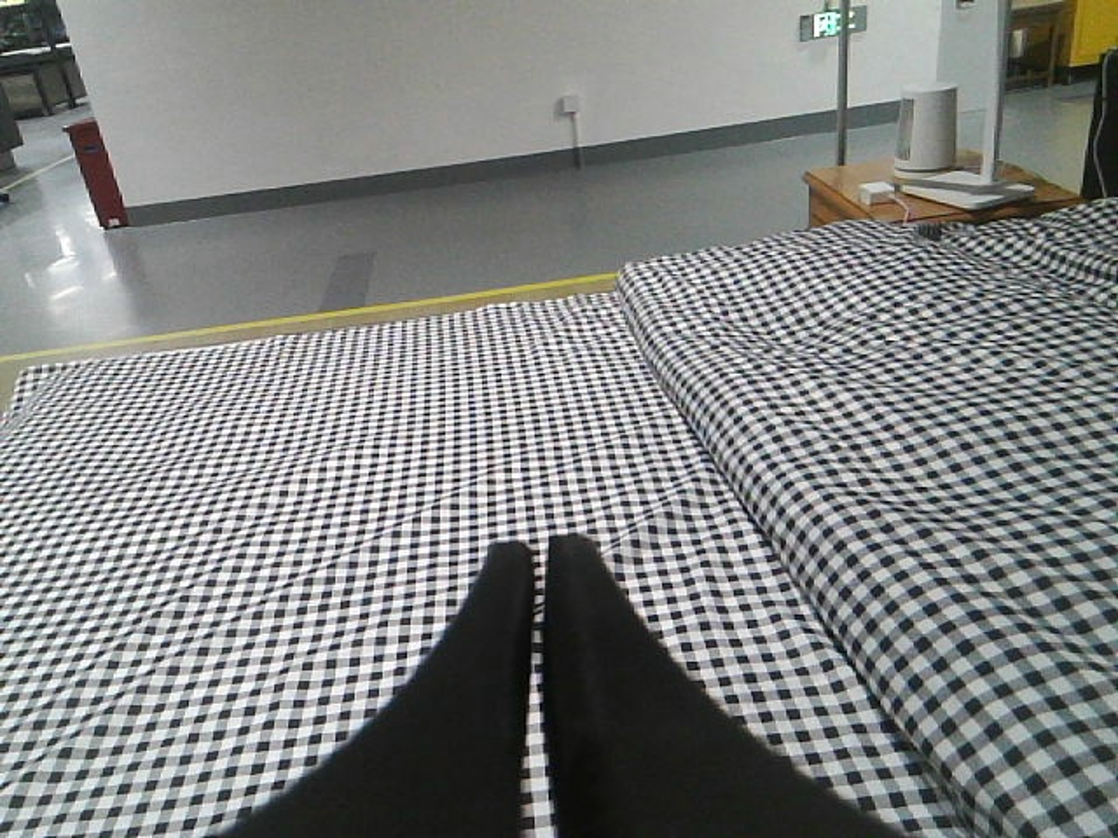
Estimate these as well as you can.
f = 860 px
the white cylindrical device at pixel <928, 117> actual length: 17.8 centimeters
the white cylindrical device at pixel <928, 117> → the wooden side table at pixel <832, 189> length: 23.5 centimeters
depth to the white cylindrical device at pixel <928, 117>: 185.1 centimeters
